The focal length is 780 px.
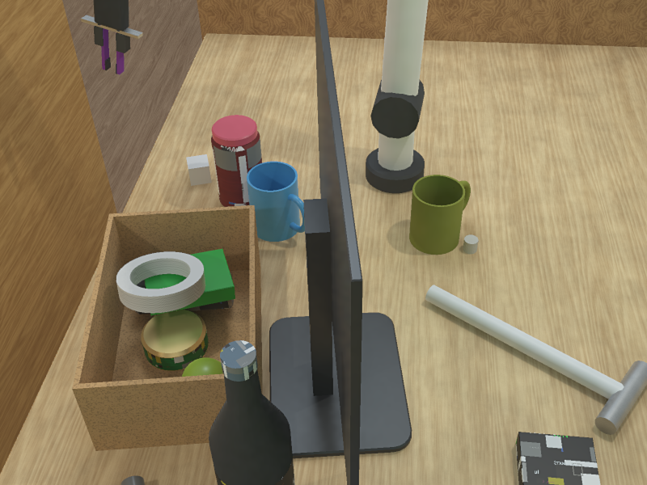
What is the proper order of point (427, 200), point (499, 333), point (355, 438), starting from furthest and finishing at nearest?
point (427, 200), point (499, 333), point (355, 438)

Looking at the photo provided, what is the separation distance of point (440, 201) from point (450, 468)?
44.0 cm

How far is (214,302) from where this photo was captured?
1024mm

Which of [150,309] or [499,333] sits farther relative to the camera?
[499,333]

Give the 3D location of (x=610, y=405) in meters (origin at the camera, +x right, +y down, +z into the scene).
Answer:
(0.344, 0.196, 0.932)

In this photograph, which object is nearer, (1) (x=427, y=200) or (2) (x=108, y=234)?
(2) (x=108, y=234)

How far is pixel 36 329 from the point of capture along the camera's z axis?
5.557 ft

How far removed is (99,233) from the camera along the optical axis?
2018 millimetres

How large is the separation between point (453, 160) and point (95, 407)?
0.754 metres

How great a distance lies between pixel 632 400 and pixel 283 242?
0.543m

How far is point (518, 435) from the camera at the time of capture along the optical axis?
2.964ft

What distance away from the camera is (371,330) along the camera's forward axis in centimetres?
104.8

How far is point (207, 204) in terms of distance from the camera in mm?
1272

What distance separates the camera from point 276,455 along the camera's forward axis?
0.701 meters

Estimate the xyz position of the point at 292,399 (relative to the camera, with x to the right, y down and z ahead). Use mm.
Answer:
(-39, 196, 965)

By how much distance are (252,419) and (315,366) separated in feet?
0.846

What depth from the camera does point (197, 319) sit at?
1.031 metres

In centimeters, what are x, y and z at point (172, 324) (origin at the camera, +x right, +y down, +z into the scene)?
(-19.9, 10.8, 102.6)

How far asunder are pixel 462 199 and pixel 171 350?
461 mm

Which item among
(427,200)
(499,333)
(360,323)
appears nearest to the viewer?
(360,323)

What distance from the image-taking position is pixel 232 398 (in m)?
0.664

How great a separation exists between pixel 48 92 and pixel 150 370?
0.915m

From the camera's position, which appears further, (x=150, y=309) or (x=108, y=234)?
(x=108, y=234)
